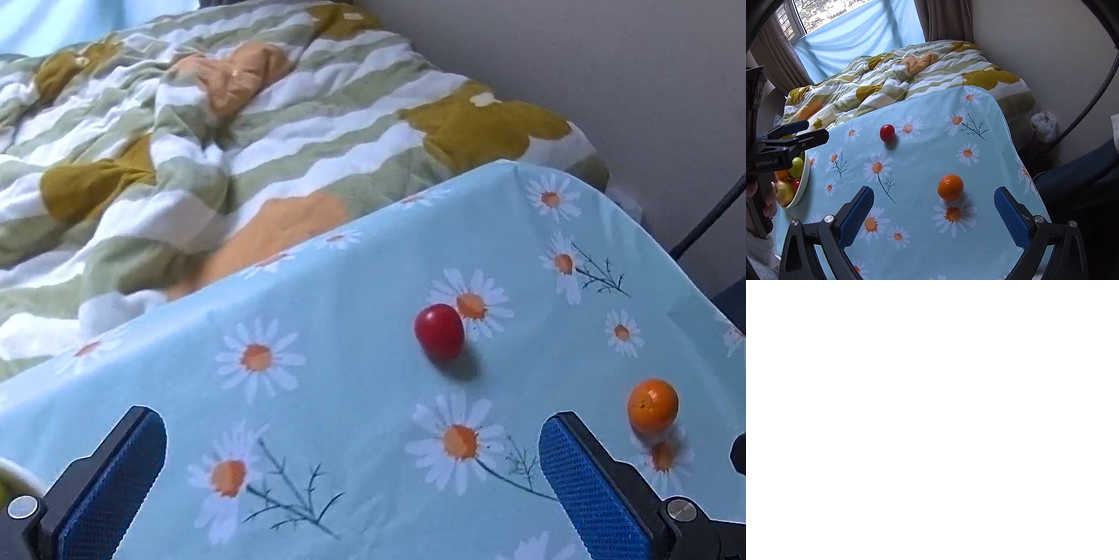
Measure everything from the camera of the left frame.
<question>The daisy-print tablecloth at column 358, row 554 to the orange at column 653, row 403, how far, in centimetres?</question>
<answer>20.4 cm</answer>
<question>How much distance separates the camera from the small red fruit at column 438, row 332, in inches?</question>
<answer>10.5 in</answer>
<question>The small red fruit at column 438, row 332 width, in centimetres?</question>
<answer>2.9 cm</answer>
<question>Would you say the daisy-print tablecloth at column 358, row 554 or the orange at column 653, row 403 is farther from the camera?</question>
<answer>the orange</answer>
